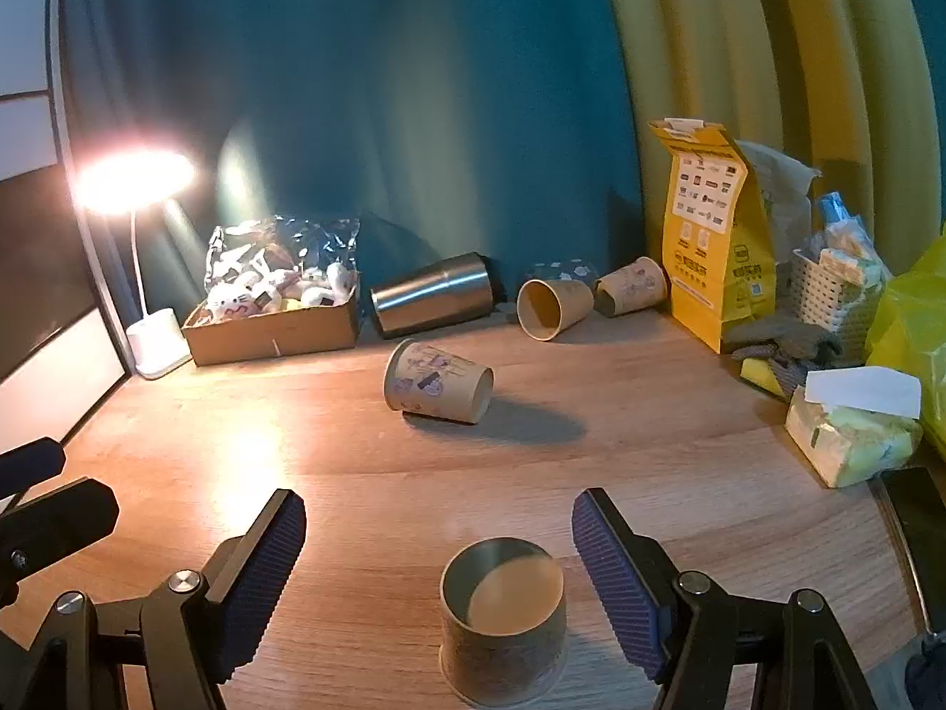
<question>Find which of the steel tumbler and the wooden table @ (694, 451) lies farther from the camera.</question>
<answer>steel tumbler</answer>
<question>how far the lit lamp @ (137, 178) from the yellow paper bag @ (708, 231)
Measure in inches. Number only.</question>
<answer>29.2</answer>
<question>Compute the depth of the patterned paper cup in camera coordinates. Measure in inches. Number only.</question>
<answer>6.0</answer>
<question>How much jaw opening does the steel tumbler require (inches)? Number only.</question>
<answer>3.2</answer>
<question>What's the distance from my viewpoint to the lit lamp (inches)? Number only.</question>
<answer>18.3</answer>
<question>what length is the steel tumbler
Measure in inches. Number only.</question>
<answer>6.1</answer>
